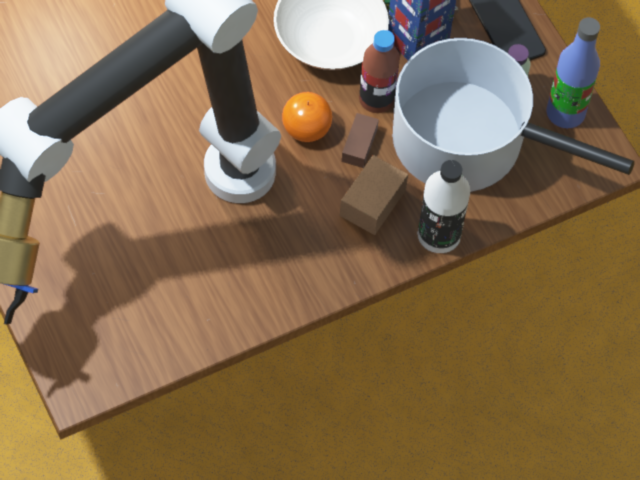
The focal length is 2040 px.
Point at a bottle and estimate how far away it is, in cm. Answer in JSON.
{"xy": [575, 77], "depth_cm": 296.7}
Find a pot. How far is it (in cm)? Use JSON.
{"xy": [472, 114], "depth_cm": 309.0}
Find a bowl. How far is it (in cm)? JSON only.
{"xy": [329, 30], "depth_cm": 315.2}
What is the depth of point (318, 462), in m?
3.60
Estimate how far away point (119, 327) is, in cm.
290.6
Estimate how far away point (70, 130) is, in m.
2.67
